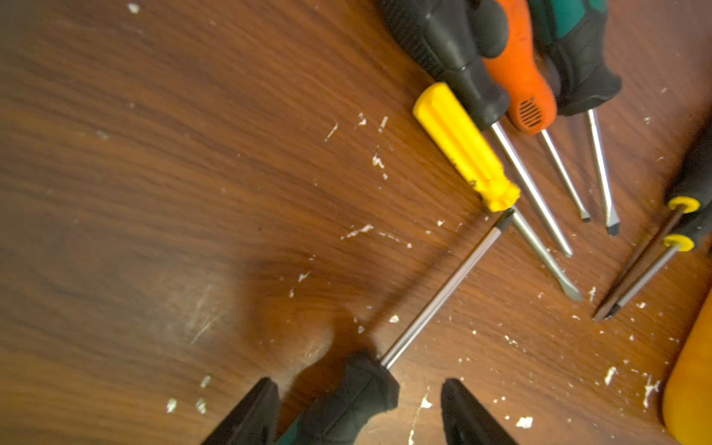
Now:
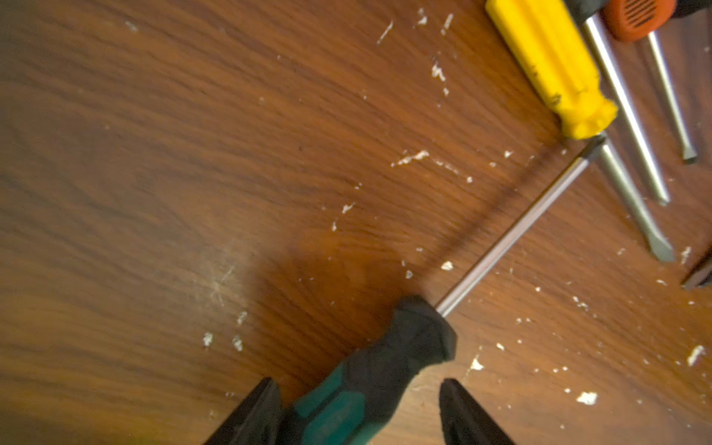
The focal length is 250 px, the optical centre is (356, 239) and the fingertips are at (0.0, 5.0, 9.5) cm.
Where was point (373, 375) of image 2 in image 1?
[324, 428]
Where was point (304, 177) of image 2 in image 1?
[262, 253]
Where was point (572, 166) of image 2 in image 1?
[489, 234]
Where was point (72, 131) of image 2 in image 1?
[40, 226]
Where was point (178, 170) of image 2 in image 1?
[144, 254]
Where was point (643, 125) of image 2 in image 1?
[546, 196]
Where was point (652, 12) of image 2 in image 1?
[539, 118]
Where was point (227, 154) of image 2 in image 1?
[191, 238]
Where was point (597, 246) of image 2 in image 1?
[521, 292]
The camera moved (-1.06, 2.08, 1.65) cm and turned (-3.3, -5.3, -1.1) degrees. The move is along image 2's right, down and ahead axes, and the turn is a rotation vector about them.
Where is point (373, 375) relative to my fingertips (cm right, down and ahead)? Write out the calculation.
Same point in image 1: (324, 428)
Lens distortion: small, but non-square pixels can throw off triangulation
Estimated depth ≈ 8.3 cm
Right of the camera ≈ 0.5 cm
Down from the camera ≈ 4.2 cm
From the fingertips = (right, down, depth) - fingertips = (0.5, 4.2, 8.3) - (0.0, 5.0, 9.5) = (0.5, -0.8, -1.2) cm
Between the fingers? maybe
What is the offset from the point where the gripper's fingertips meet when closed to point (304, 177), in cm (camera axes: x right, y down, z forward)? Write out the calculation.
Same point in image 1: (262, 253)
Lens distortion: small, but non-square pixels can throw off triangulation
Estimated depth ≈ 9.6 cm
Right of the camera ≈ -2.0 cm
Down from the camera ≈ -2.2 cm
From the fingertips = (right, down, depth) - fingertips = (-2.0, -2.2, 9.6) - (0.0, 5.0, 9.5) = (-2.0, -7.2, 0.1) cm
Between the fingers? no
